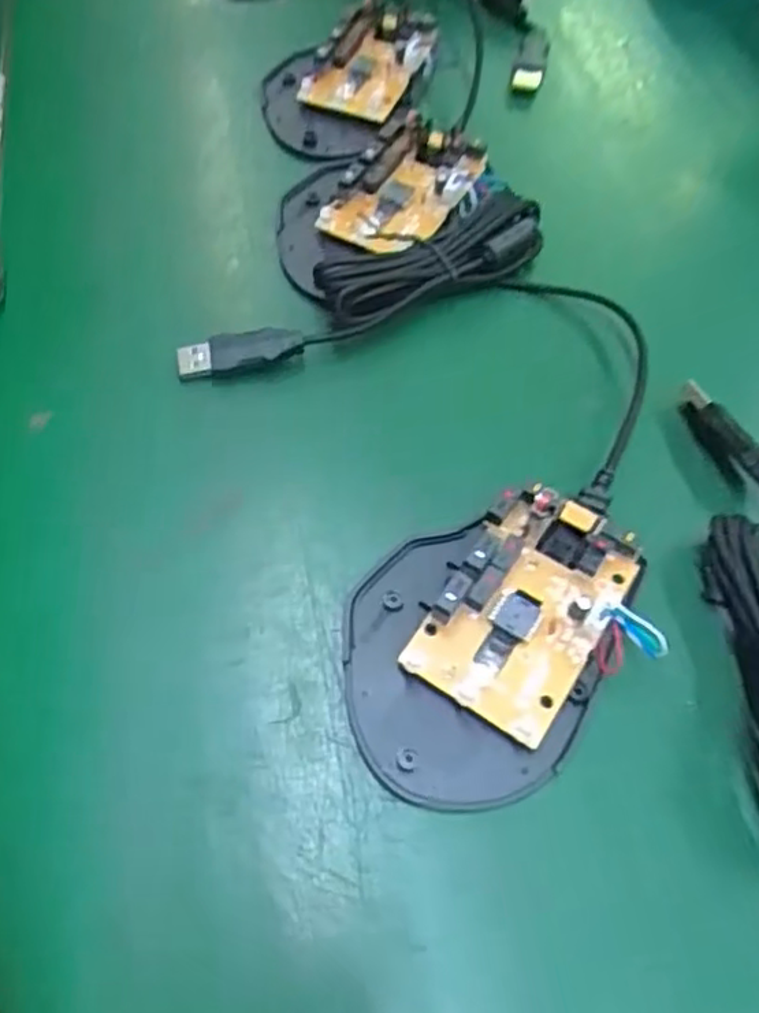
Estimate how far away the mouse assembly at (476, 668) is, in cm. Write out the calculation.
Edges: (507, 492), (507, 804)
Real span: about 9.1 cm
Apparent span = 804 - 492 = 312 px
Focal length: about 810 px
Depth = focal length * real span / apparent span = 810 * 9.1 / 312 = 23.6 cm
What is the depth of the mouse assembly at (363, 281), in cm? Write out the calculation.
Edges: (176, 351), (540, 217)
Real span: about 15.3 cm
Apparent span = sqrt((540 - 176)^2 + (351 - 217)^2) = 388 px
Depth = focal length * real span / apparent span = 810 * 15.3 / 388 = 31.9 cm
